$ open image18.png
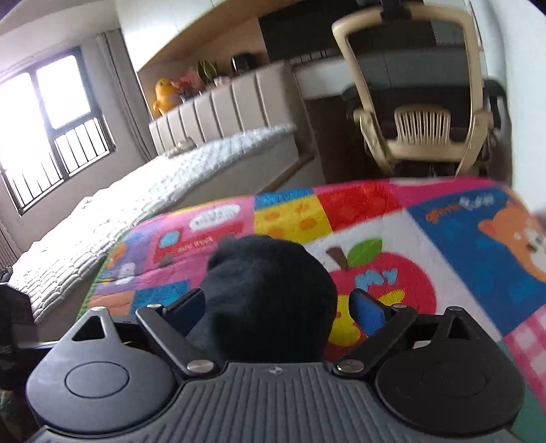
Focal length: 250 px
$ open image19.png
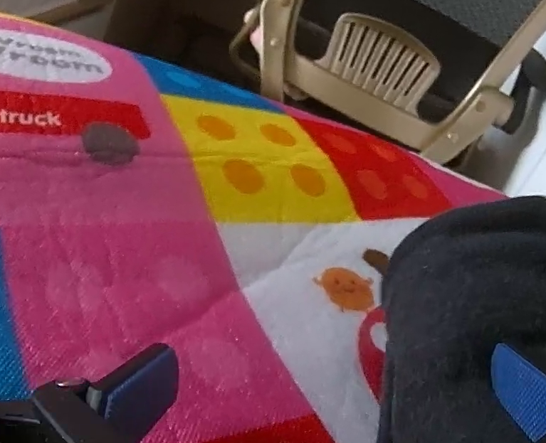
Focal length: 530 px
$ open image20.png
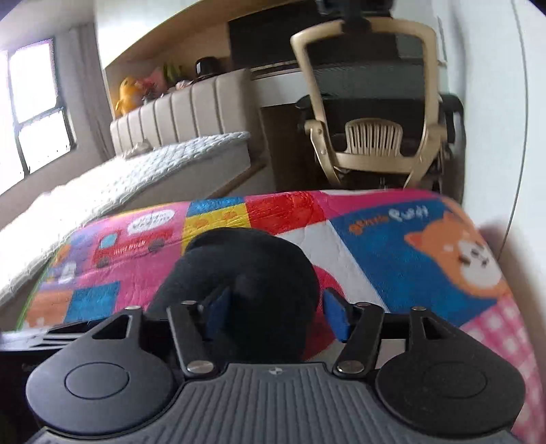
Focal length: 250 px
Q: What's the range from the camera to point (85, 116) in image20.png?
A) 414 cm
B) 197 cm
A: B) 197 cm
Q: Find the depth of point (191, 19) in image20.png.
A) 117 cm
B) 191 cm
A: A) 117 cm
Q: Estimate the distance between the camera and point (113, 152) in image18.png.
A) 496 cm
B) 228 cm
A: B) 228 cm
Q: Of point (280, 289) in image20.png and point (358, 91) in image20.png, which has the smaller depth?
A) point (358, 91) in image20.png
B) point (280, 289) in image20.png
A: B) point (280, 289) in image20.png
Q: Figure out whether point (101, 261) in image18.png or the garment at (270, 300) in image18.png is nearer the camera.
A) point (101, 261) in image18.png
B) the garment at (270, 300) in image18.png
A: B) the garment at (270, 300) in image18.png
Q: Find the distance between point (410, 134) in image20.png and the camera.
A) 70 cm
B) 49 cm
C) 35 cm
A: A) 70 cm
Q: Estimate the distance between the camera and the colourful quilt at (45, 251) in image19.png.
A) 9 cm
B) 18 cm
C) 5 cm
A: B) 18 cm
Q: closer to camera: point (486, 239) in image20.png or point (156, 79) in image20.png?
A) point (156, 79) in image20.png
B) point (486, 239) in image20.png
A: B) point (486, 239) in image20.png
